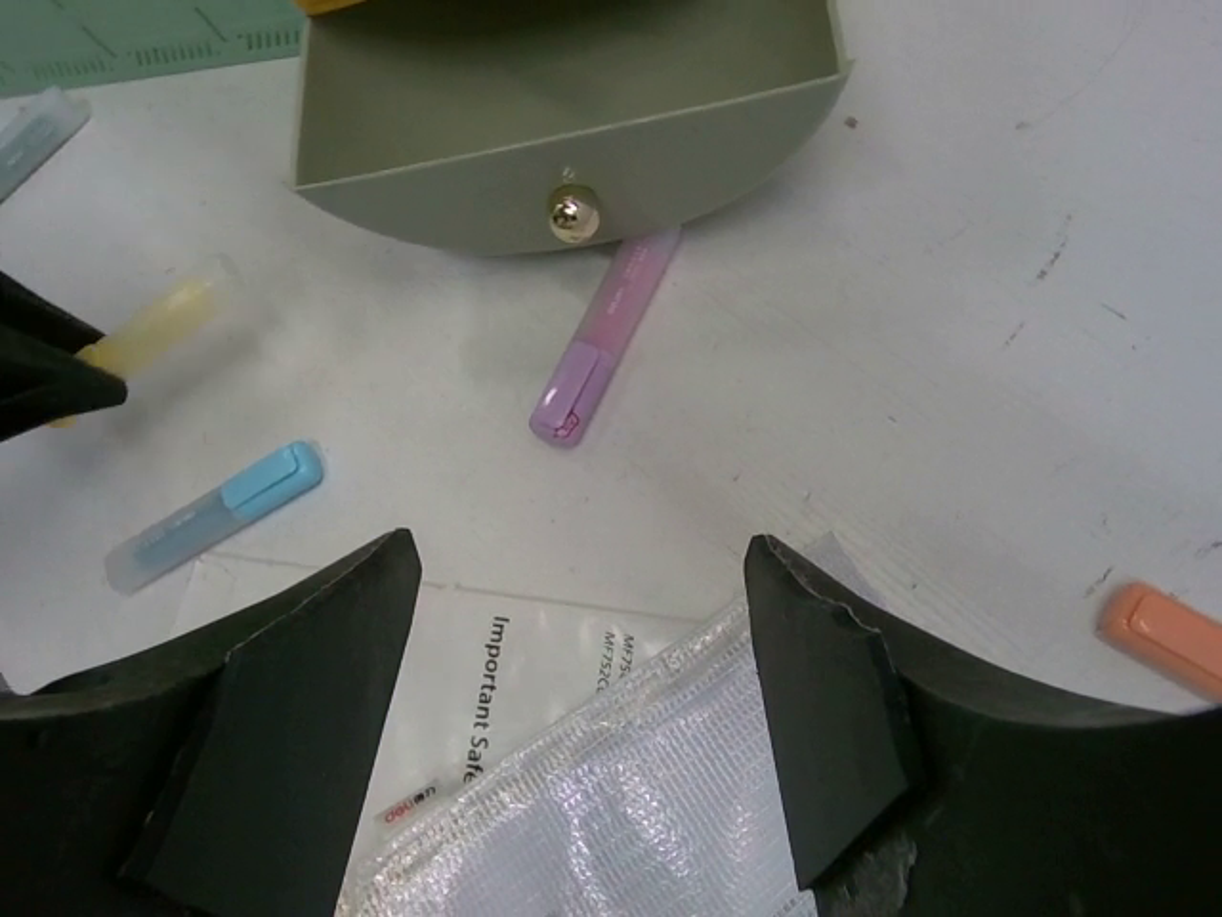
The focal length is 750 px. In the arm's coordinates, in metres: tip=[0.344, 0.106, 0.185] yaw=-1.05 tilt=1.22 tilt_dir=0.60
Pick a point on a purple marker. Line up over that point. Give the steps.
Purple marker: pixel (608, 341)
Spot straight below the gripper: (680, 634)
Error right in the picture ≈ -0.029 m
Error up in the picture ≈ 0.128 m
Picture right, in the arm's axes = (cos(yaw), sin(yaw)) = (cos(-1.05), sin(-1.05)) = (0.498, -0.867)
Picture up, in the arm's axes = (-sin(yaw), cos(yaw)) = (0.867, 0.498)
Move = error right × picture right + error up × picture up = -0.029 × (0.498, -0.867) + 0.128 × (0.867, 0.498) = (0.097, 0.089) m
Goal = tip + move = (0.344, 0.106) + (0.097, 0.089) = (0.441, 0.195) m
Length of the move = √(0.097² + 0.089²) = 0.132 m
Lined up already (within 0.02 m)? 0.132 ≥ 0.02, so no
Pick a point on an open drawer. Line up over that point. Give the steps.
Open drawer: pixel (573, 182)
Spot straight below the gripper: (680, 634)
Error right in the picture ≈ -0.031 m
Error up in the picture ≈ 0.169 m
Picture right, in the arm's axes = (cos(yaw), sin(yaw)) = (cos(-1.05), sin(-1.05)) = (0.498, -0.867)
Picture up, in the arm's axes = (-sin(yaw), cos(yaw)) = (0.867, 0.498)
Move = error right × picture right + error up × picture up = -0.031 × (0.498, -0.867) + 0.169 × (0.867, 0.498) = (0.131, 0.111) m
Goal = tip + move = (0.344, 0.106) + (0.131, 0.111) = (0.475, 0.217) m
Length of the move = √(0.131² + 0.111²) = 0.172 m
Lined up already (within 0.02 m)? 0.172 ≥ 0.02, so no
